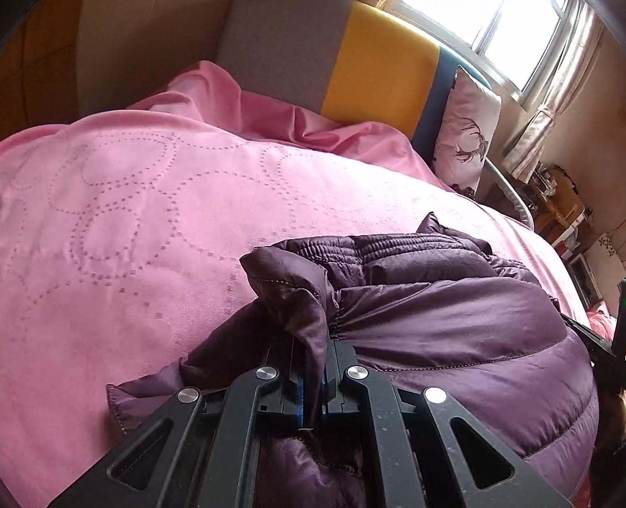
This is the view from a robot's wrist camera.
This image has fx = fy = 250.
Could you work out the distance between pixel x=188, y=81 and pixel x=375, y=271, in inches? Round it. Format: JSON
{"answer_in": 25}
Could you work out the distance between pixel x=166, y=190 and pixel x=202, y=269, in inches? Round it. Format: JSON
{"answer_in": 4}
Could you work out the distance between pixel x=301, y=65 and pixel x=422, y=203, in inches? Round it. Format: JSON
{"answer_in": 26}
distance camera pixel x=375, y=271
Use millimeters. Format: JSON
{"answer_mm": 156}
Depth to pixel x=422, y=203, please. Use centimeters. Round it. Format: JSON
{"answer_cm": 29}
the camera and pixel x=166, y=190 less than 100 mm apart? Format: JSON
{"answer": false}
